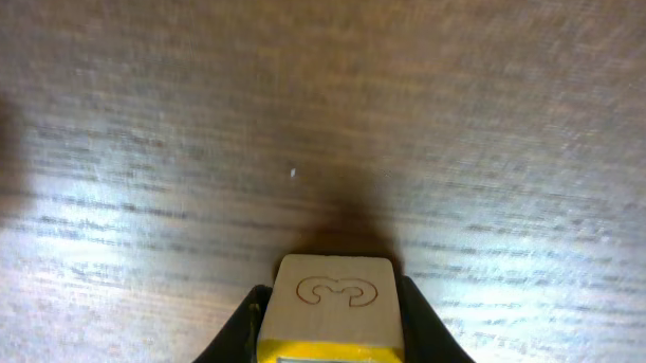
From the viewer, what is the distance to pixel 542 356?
0.106m

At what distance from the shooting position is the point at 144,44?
7.4 centimetres

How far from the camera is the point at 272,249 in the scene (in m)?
0.094

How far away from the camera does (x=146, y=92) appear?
0.078 meters

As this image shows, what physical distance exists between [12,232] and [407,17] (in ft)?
0.387

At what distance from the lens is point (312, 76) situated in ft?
0.246

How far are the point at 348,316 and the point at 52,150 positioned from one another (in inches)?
3.25

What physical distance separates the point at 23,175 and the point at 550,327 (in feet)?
0.502

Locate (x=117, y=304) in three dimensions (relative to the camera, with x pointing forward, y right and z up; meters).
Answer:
(0.106, -0.063, -0.038)

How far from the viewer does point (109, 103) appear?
0.080 metres

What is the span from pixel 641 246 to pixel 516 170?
4.2 cm

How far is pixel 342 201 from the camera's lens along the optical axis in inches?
3.43

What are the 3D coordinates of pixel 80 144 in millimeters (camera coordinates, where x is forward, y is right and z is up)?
(84, -60, 9)

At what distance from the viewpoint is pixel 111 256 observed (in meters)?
0.098

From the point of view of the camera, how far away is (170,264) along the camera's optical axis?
98 mm

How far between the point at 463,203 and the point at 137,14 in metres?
0.086

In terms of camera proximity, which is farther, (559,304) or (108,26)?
(559,304)

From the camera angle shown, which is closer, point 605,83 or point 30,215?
point 605,83

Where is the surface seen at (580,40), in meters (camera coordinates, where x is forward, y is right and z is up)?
(0.069, 0.053, 0.029)
